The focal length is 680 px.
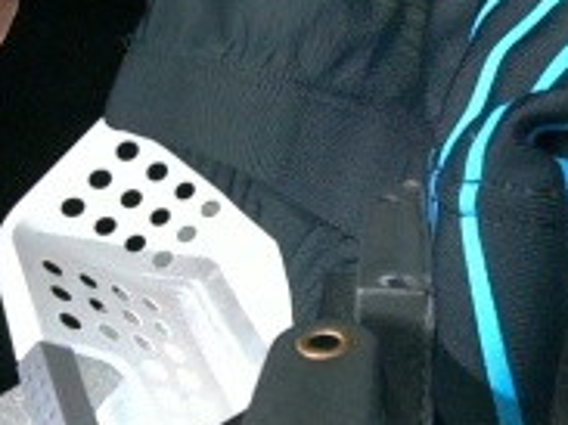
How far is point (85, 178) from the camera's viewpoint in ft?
0.882

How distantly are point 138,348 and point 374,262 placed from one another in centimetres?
19.3

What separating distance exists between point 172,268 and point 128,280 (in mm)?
20

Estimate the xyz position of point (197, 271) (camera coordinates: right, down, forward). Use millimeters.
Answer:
(-37, 26, 312)

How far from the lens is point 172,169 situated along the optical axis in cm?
28.2

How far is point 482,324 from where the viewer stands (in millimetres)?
73

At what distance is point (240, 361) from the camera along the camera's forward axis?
283 millimetres

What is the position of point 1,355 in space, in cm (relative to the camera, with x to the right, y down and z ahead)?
(-43.3, 22.2, 115.3)

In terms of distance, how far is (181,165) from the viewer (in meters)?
0.283

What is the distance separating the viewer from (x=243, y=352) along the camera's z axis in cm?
28.4

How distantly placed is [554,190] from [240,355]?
0.746 ft

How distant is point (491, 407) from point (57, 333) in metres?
0.186

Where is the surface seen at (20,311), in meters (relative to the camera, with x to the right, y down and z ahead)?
(-0.084, 0.032, 0.238)

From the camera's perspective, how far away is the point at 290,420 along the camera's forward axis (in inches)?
2.44

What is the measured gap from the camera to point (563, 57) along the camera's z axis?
7.5 centimetres

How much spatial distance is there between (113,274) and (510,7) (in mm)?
234

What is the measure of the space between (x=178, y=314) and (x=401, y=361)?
232 millimetres

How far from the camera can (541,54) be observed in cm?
7.6
